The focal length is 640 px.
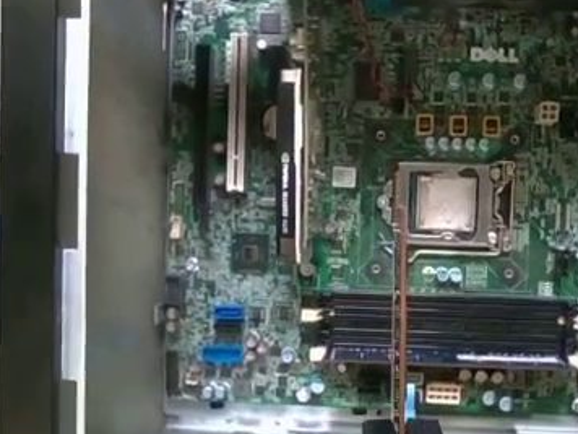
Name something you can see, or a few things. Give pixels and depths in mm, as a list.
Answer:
- ram (453, 329): 349 mm

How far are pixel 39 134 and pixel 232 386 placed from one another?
0.661 feet

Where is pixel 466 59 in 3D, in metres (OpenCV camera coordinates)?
(0.099, -0.088, 0.354)

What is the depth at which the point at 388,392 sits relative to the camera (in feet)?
1.171

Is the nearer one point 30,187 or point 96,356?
point 30,187

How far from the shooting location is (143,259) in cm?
34.5

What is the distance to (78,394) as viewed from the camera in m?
0.224

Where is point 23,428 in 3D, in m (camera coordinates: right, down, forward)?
(-0.089, 0.071, 0.221)

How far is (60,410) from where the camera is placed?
223 millimetres

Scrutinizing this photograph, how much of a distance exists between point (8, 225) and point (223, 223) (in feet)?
0.526

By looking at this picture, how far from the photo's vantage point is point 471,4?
0.304 metres

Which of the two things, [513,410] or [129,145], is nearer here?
[129,145]

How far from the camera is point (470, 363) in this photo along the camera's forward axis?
329mm

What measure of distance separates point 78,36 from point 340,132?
173mm

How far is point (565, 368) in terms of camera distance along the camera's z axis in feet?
1.061

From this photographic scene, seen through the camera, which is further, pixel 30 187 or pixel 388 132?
pixel 388 132

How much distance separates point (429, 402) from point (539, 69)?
0.639ft

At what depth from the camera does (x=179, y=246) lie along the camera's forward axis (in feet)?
1.228
